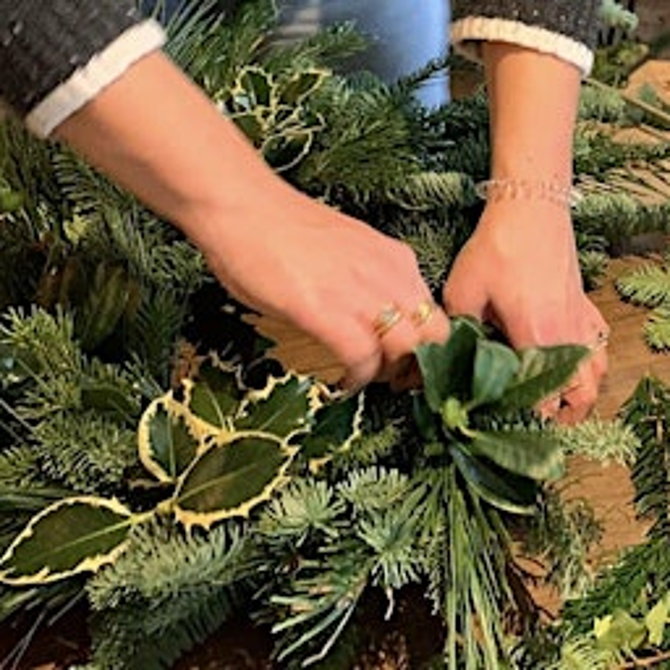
**What is the real-world size of the cream ribbed cuff at [519, 37] at its longest in metres? Use a full sentence.**
Tip to tip, the cream ribbed cuff at [519, 37] measures about 0.09m.

